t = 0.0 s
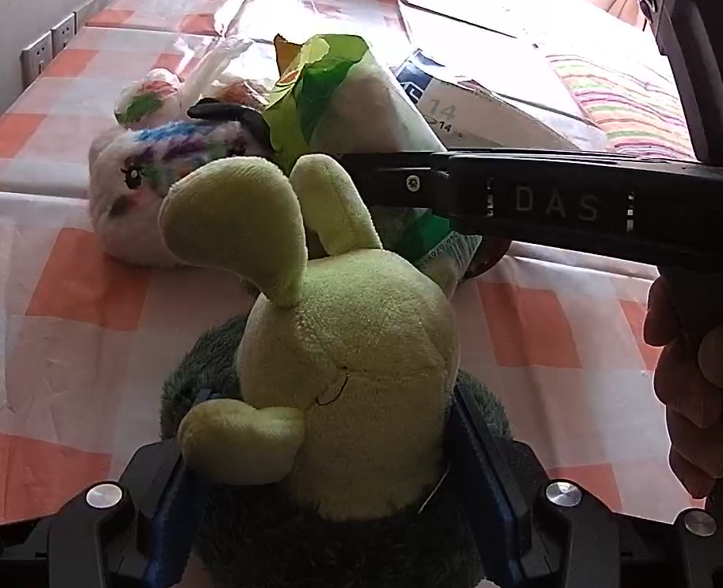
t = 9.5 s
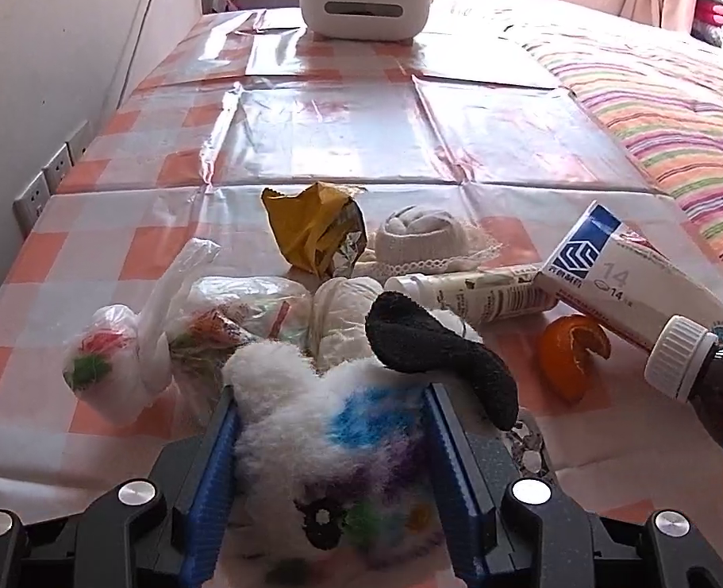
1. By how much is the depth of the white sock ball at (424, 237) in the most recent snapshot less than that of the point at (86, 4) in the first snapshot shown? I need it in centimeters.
39.2
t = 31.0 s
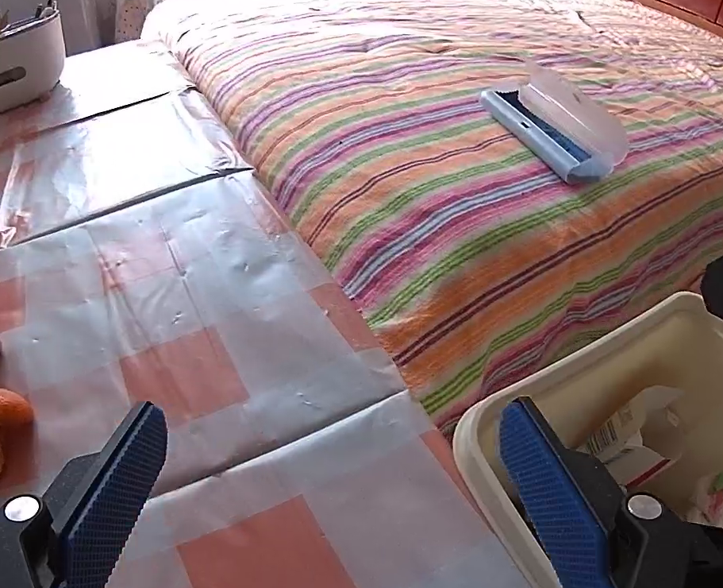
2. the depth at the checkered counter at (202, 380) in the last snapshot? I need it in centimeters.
23.0
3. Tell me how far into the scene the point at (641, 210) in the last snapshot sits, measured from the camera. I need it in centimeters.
36.4
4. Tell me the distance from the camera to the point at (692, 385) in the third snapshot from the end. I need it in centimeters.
11.5
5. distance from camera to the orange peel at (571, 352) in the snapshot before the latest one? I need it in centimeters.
22.3
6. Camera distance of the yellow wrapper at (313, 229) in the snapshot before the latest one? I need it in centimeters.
27.4
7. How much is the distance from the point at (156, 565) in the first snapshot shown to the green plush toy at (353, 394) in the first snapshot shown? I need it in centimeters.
5.1
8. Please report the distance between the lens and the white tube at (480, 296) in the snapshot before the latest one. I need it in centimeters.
24.7
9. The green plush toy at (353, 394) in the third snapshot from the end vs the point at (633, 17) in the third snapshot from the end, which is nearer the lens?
green plush toy at (353, 394) in the third snapshot from the end
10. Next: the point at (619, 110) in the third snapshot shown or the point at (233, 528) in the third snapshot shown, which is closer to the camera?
point at (233, 528) in the third snapshot shown
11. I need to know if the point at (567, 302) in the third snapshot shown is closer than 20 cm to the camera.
No.
